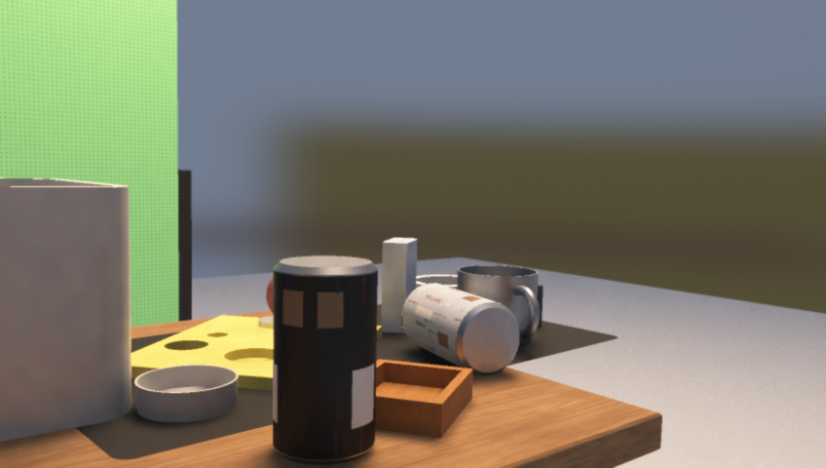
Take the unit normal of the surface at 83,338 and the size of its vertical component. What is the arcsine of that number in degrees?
0
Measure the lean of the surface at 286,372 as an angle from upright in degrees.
0
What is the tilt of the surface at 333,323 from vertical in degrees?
0
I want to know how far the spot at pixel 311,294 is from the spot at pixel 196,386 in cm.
20.7
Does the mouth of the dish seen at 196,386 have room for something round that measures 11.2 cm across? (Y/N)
N.
